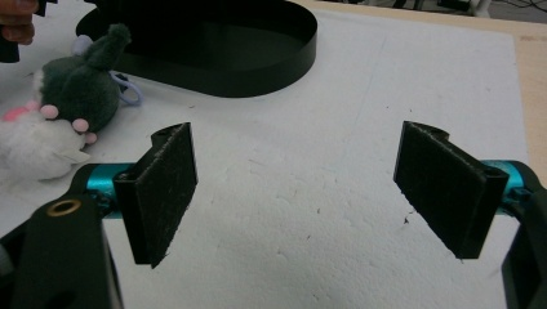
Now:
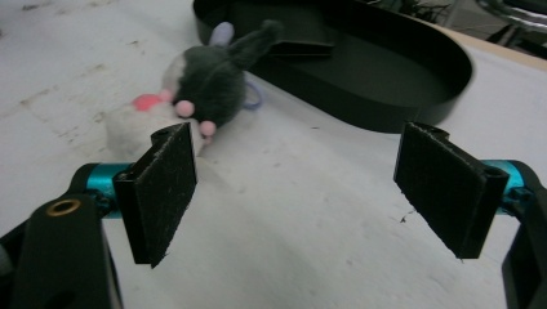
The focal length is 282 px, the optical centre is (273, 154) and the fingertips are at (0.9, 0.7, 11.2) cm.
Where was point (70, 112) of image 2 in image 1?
out of view
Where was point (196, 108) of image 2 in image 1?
[60, 109]
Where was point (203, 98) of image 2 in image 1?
[66, 100]
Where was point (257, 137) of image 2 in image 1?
[141, 126]
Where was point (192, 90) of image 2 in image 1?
[54, 95]
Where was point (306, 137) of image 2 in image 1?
[184, 116]
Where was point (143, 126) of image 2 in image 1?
[10, 133]
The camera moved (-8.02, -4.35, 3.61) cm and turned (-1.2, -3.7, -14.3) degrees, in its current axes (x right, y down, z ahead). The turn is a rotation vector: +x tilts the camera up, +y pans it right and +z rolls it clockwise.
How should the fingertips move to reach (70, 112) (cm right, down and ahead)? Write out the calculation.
Match in image 1: out of view, so can't triangulate
Depth ~ 23.2 cm
Right of the camera ~ -16.9 cm
Down from the camera ~ -3.5 cm
Offset = (right, down, depth) - fingertips = (-16.9, -3.5, 23.2) - (0.9, 0.7, 11.2) = (-17.8, -4.2, 12.0) cm
Between the fingers? no
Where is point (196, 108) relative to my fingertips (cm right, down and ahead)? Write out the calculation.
Match in image 1: (60, 109)
Lens distortion: small
With the camera's turn undone = (60, 109) rotated by (1.2, 3.7, 14.3) degrees = (104, 58)
Disparity in x = 104 - 196 = -92 px
Pixels from centre = 104 - 273 = -169 px
Depth = (focal length * move right - pixels from centre * move ahead) / disparity = (282 * (-8.02) - (-169) * 3.61) / (-92) = (-2261.64 - (-610.09)) / (-92) = -1651.55 / (-92) = 18.0 cm
Right of the camera = (x - centre x) * depth / focal length = (196 - 273) * 18.0 / 282 = -4.9 cm
Down from the camera = (y - centre y) * depth / focal length = (108 - 154) * 18.0 / 282 = -2.9 cm
Offset = (right, down, depth) - fingertips = (-4.9, -2.9, 18.0) - (0.9, 0.7, 11.2) = (-5.8, -3.6, 6.8) cm
Between the fingers? no
